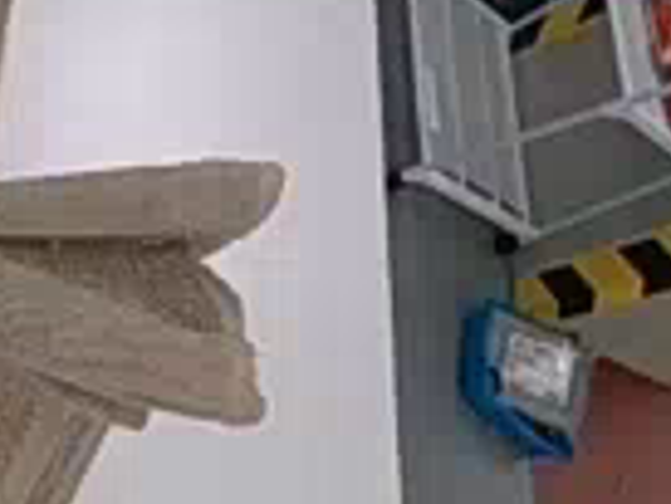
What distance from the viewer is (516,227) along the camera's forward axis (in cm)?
226.1

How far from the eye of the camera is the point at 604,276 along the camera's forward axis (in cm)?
220.9

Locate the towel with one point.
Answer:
(56, 276)

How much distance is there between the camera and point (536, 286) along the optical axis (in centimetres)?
229.5

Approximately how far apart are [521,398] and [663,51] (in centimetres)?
69.1

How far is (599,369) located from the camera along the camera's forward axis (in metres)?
2.603

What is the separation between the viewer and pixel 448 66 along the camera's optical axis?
2.259 meters

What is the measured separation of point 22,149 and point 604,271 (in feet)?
6.379

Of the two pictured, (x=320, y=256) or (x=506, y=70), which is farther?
(x=506, y=70)

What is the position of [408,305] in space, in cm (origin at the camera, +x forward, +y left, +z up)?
(204.6, -13.5, -10.2)

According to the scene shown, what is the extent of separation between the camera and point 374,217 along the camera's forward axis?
0.532m

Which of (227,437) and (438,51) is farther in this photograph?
(438,51)

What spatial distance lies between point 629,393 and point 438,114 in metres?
0.939

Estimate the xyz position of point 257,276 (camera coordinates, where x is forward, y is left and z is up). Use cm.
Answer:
(45.2, 3.4, -1.0)

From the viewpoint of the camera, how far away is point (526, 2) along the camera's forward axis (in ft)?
8.405

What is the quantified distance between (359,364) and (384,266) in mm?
58

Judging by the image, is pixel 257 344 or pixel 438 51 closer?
pixel 257 344

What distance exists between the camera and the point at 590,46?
2370 mm
